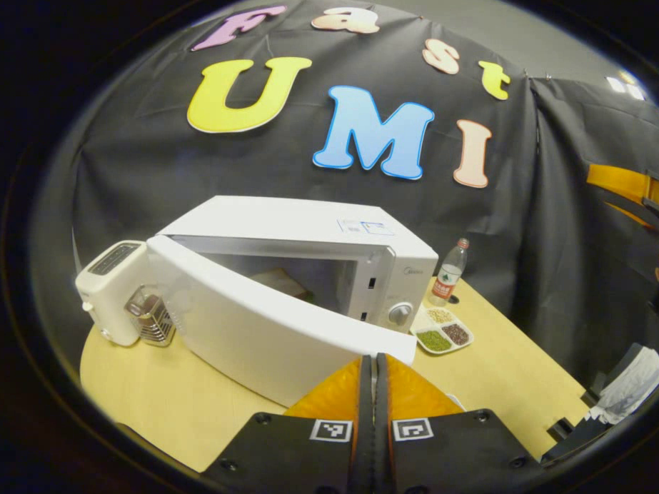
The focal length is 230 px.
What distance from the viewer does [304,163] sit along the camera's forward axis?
1.999 ft

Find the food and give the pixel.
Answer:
(280, 280)

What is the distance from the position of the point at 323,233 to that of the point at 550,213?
37.43 inches

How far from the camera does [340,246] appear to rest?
0.327 m

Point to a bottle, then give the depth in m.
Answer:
(448, 273), 0.561 m

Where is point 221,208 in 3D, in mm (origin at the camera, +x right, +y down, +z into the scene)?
(-219, -88, 416)

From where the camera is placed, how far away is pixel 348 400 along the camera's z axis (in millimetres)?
85

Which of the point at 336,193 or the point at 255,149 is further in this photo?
the point at 336,193

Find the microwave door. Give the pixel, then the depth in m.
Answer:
(255, 328), 0.176 m

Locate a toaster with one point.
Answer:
(106,290)

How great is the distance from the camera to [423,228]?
29.59 inches

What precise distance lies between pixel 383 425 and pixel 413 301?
334 millimetres

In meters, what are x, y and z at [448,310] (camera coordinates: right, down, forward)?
(0.334, 0.210, 0.566)

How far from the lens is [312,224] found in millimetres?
382

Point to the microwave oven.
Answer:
(313, 236)

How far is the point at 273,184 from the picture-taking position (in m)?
0.610

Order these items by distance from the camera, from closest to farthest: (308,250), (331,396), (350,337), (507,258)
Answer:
(331,396)
(350,337)
(308,250)
(507,258)

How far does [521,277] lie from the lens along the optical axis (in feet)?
2.528

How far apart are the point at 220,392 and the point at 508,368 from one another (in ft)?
2.089

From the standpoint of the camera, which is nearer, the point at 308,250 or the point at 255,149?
the point at 308,250

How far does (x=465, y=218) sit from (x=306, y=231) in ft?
2.243

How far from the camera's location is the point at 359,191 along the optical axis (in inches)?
26.59
